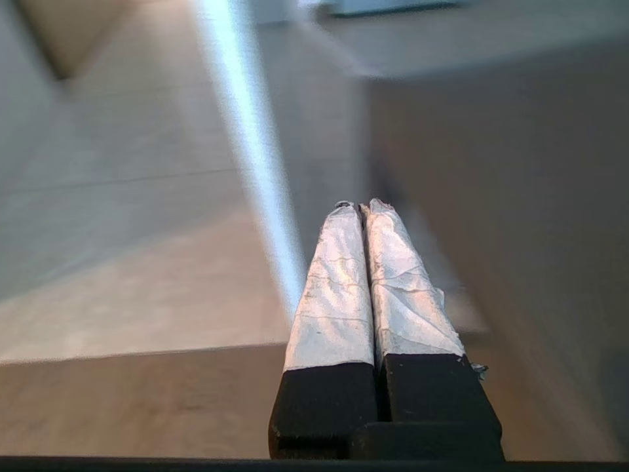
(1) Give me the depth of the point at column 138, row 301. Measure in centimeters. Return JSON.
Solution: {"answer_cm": 100.3}
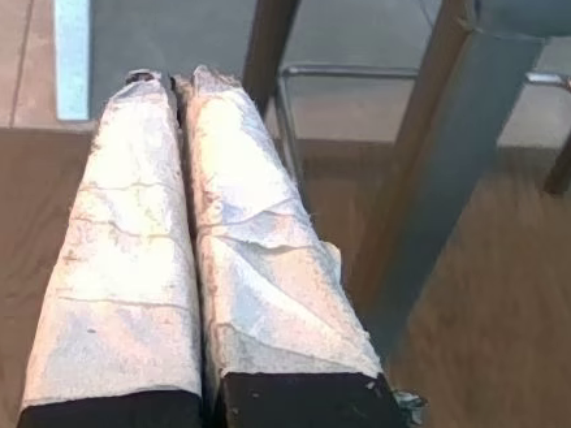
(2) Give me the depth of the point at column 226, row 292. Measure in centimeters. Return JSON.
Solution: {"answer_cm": 8.8}
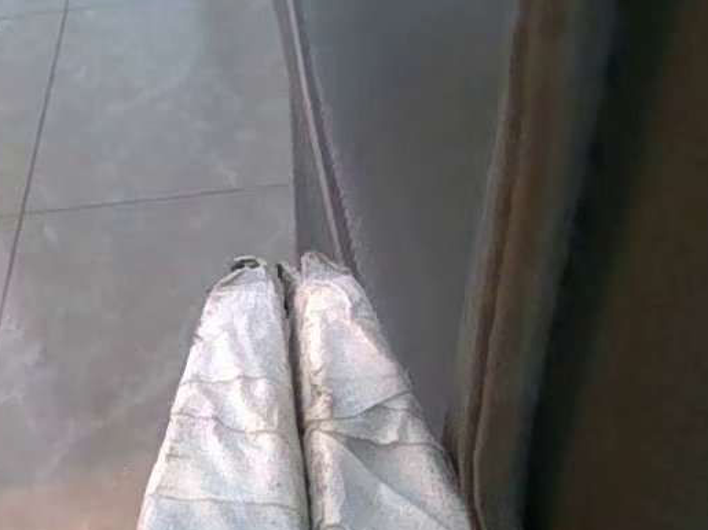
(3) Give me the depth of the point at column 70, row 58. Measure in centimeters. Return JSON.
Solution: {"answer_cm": 151.9}
